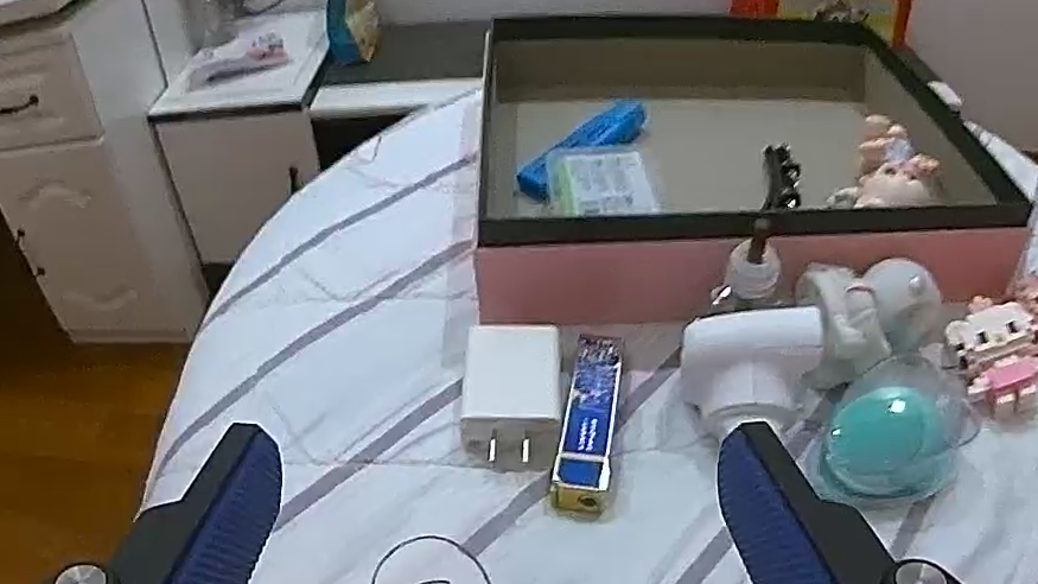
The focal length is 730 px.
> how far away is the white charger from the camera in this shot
0.284 m.
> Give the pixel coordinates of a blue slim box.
(588, 436)
